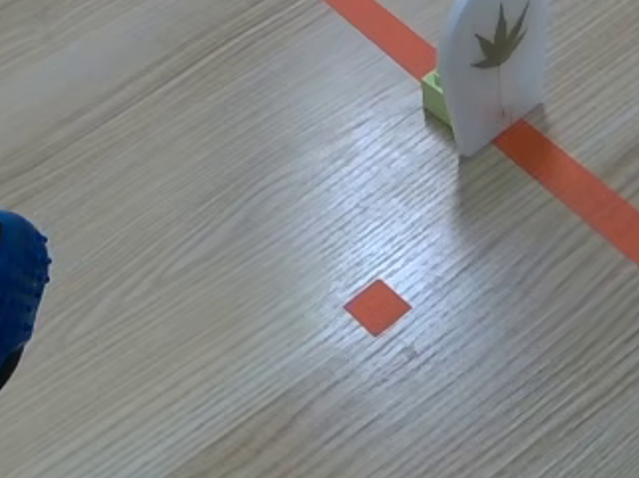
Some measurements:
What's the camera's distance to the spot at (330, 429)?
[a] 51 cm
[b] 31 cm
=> b
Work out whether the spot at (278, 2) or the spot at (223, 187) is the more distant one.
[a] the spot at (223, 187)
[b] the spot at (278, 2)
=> b
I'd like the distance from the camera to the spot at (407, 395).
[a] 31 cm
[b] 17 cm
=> a
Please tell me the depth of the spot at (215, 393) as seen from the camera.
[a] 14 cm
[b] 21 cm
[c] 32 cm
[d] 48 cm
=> c
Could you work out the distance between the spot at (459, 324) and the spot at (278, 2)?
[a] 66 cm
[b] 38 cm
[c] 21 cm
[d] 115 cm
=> c
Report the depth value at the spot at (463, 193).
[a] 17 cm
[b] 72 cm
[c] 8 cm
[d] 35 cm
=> d
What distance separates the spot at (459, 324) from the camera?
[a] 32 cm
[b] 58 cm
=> a
